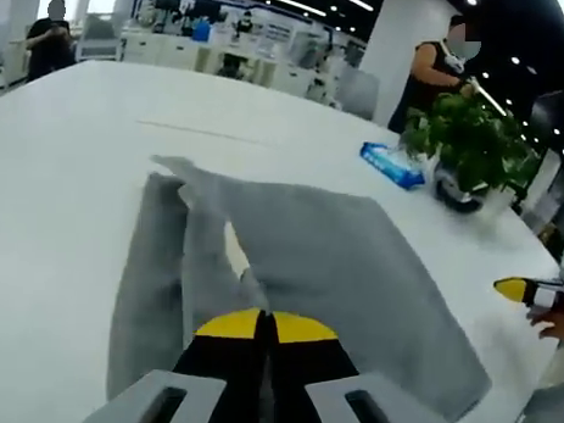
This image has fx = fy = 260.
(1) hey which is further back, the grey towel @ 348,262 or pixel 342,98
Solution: pixel 342,98
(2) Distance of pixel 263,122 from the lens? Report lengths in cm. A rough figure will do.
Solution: 59 cm
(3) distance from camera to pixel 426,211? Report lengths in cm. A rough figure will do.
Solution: 50 cm
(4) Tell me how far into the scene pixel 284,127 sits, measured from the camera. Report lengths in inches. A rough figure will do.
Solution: 24 in
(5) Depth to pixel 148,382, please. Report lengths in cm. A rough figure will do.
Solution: 6 cm
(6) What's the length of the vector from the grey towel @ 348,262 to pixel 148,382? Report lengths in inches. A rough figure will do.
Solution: 10 in
